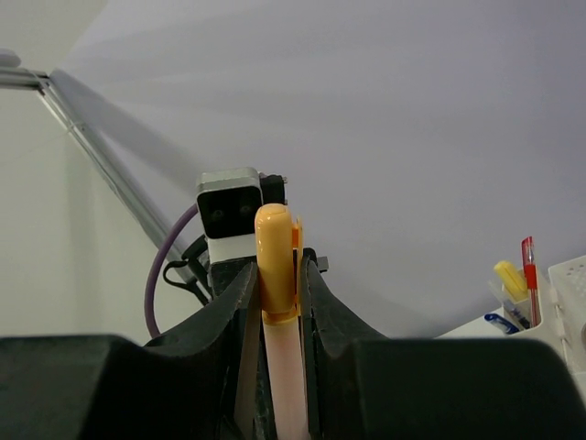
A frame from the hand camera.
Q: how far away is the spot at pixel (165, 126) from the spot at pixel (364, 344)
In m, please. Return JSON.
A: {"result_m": 0.802}
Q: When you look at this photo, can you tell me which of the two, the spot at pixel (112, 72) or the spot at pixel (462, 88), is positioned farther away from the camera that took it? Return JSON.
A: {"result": "spot at pixel (112, 72)"}
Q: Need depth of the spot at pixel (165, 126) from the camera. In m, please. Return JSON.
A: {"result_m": 0.755}
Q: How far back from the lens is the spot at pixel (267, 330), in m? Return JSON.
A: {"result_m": 0.145}
